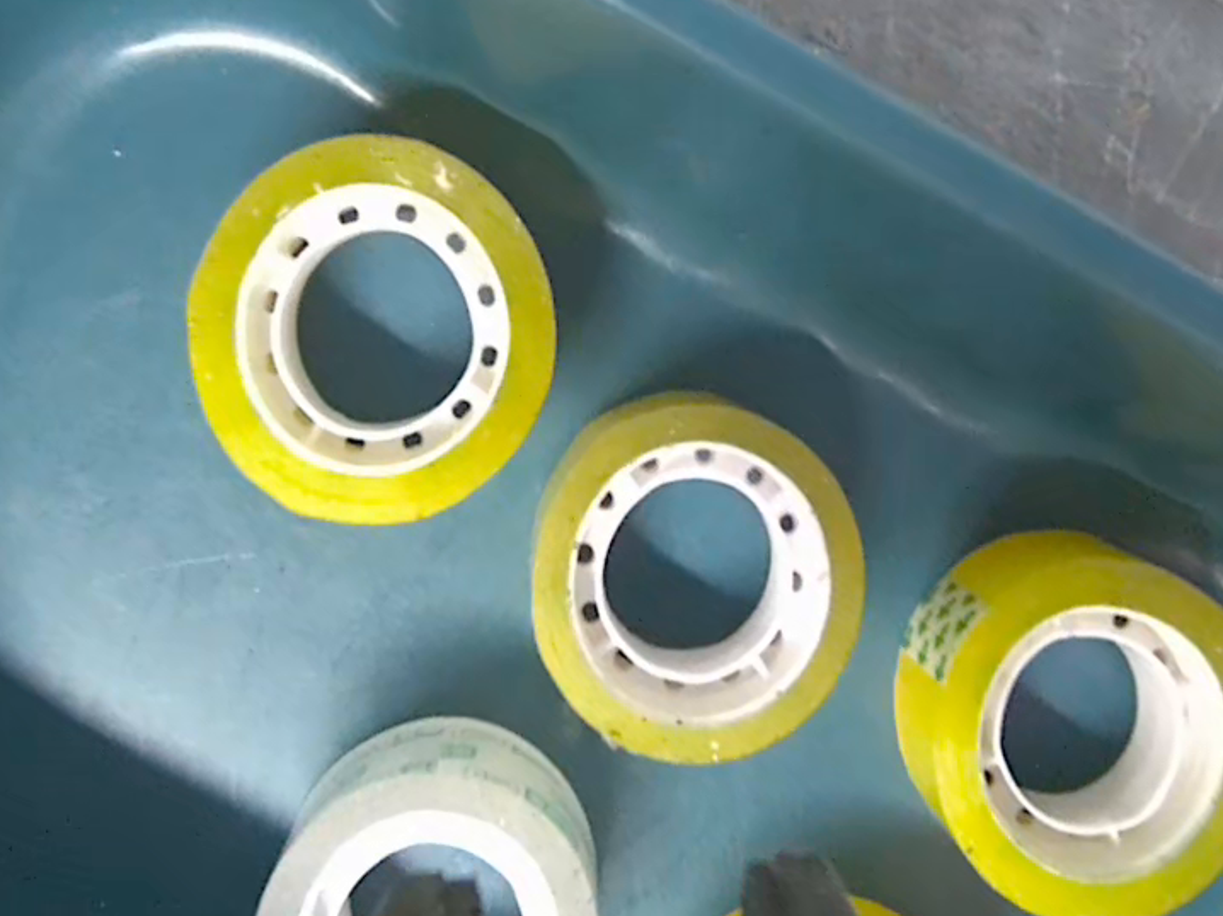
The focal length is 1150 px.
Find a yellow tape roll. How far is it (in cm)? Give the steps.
Location: (370, 474)
Opposite edges: (188, 329), (554, 329)
Apparent span = 554 − 188 = 366 px
Real span ≈ 4.7 cm
Distance from the camera = focal length × real span / apparent span = 1150 × 4.7 / 366 = 14.8 cm
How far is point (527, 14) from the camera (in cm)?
13.6
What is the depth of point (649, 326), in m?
0.166
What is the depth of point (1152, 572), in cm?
15.6
